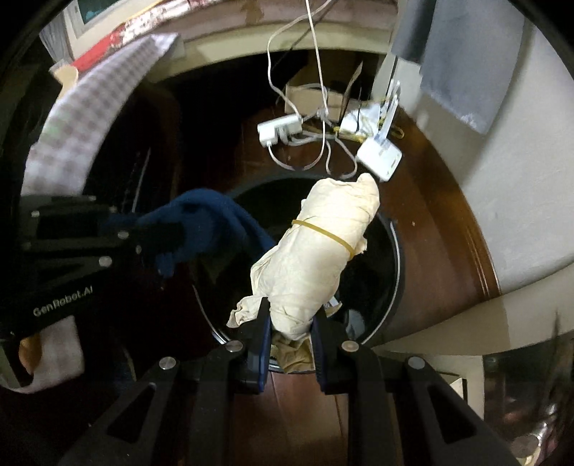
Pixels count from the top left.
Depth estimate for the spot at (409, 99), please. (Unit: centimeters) Estimated at 54.1cm.
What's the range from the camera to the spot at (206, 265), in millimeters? 250mm or so.
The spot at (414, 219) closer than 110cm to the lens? yep
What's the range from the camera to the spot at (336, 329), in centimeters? About 8.7cm from the camera.
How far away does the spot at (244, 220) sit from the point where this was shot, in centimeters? Approximately 15.4cm.
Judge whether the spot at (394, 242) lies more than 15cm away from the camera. yep
